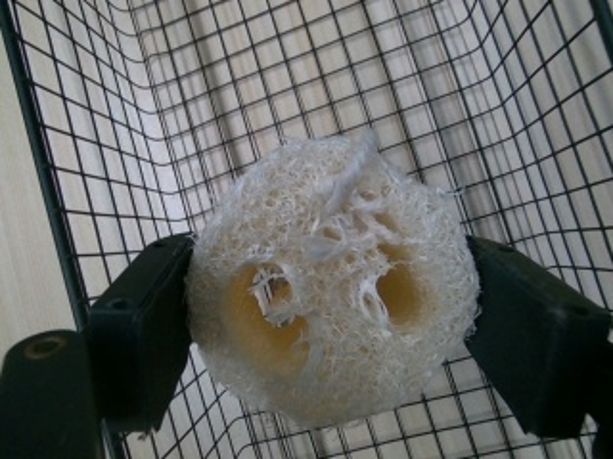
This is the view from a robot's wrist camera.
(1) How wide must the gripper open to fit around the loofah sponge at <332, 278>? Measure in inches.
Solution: about 1.9in
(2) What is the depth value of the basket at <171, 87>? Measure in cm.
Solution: about 19.6cm
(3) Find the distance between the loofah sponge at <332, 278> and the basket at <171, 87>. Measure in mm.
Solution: about 158mm
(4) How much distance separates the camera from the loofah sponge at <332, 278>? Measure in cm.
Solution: about 7.2cm
